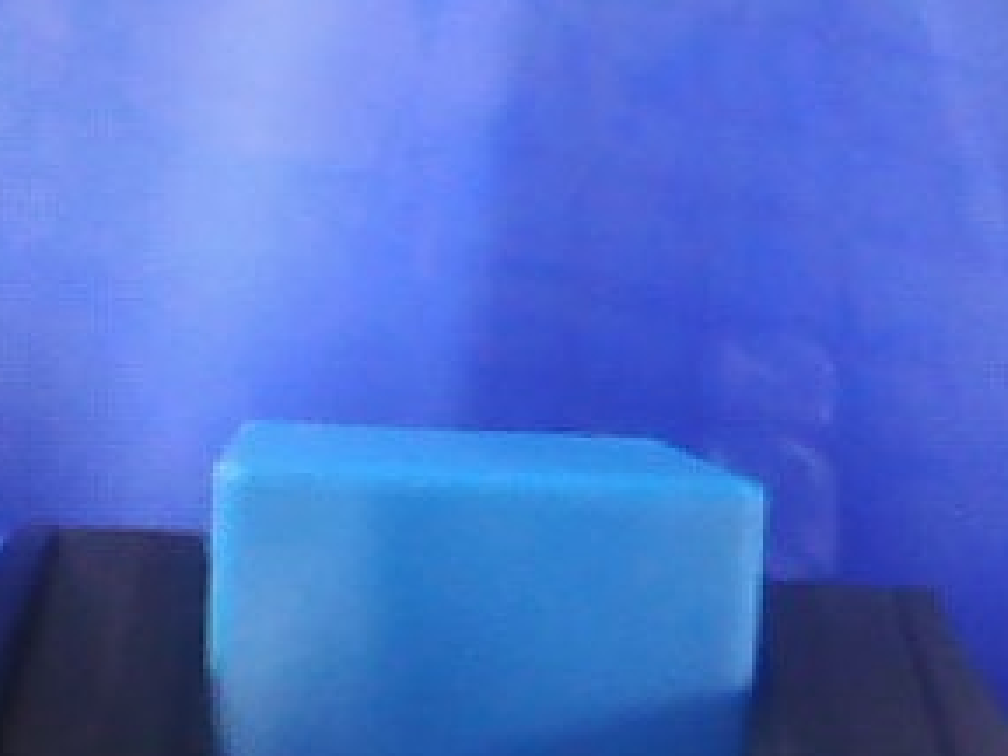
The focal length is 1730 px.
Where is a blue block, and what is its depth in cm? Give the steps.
Pixel: (474, 635)
Endpoints: (220, 722), (741, 742)
Size in pixels = √((741 - 220)² + (742 - 722)²) = 521 px
Real size ≈ 3.0 cm
Distance = focal length · real size / size in pixels = 1730 · 3.0 / 521 = 10.0 cm
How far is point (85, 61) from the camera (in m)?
0.392
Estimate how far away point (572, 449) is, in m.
0.108
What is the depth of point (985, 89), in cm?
44.7
